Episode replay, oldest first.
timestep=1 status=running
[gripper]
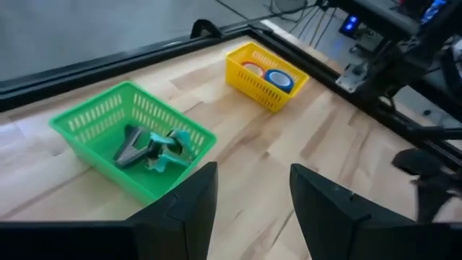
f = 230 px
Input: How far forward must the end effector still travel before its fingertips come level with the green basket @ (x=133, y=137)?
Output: roughly 8.9in
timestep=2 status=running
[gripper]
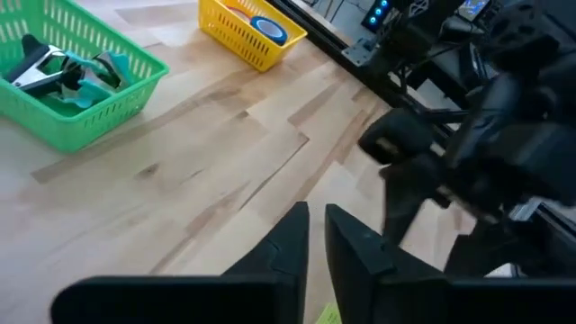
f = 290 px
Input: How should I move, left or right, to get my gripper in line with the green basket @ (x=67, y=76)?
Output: left
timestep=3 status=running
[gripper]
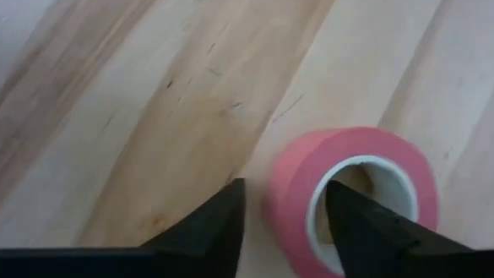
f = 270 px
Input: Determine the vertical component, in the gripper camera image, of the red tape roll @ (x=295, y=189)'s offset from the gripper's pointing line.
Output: 0.3in up
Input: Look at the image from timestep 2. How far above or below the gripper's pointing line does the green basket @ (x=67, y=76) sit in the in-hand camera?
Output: 1.6in up
